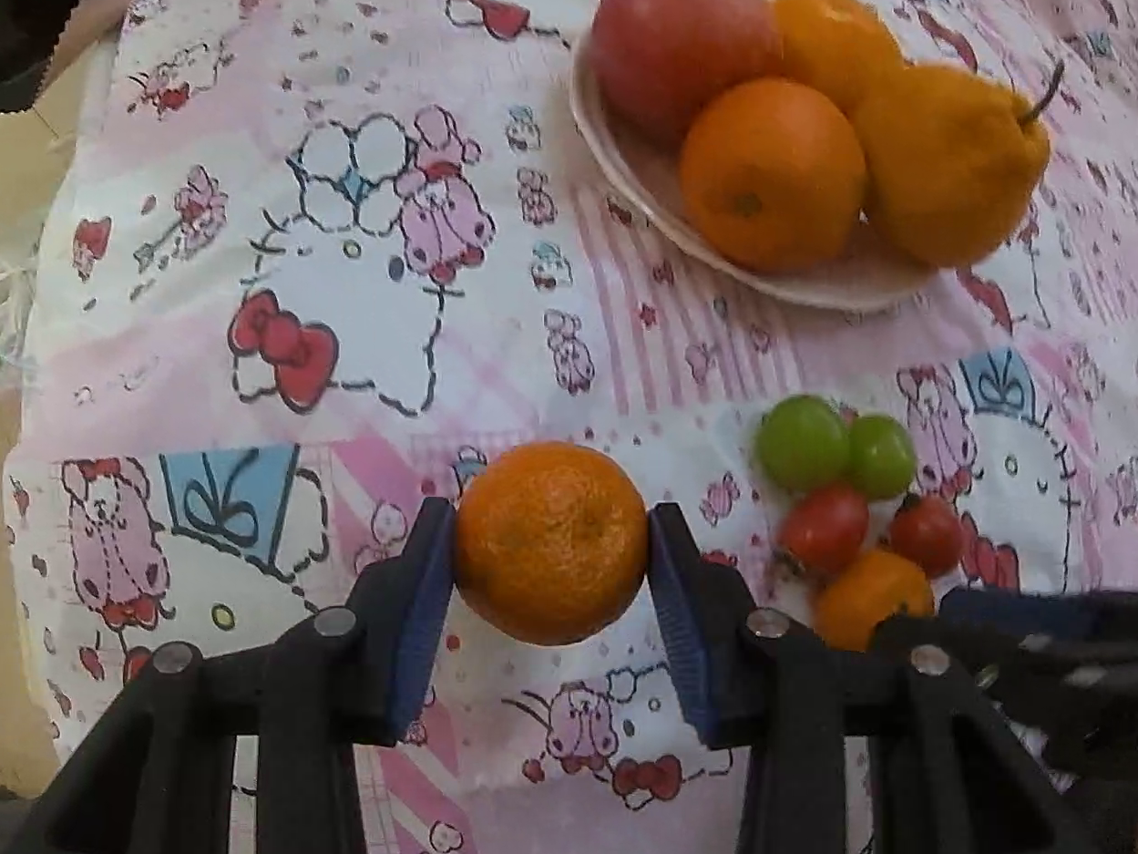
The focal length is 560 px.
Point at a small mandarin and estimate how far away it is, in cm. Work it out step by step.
Pixel: (550, 542)
Edges: (456, 544), (647, 544)
Size in pixels = 647 − 456 = 191 px
True size ≈ 3.9 cm
Distance = focal length × true size ÷ size in pixels = 560 × 3.9 ÷ 191 = 11.4 cm
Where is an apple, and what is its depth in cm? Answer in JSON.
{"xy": [682, 36], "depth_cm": 17.3}
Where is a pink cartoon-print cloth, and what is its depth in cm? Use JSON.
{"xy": [363, 301], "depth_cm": 19.0}
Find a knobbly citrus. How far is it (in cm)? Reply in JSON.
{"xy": [951, 164], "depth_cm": 15.1}
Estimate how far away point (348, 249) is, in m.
0.199
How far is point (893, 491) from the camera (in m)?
0.176
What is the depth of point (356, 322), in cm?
18.6
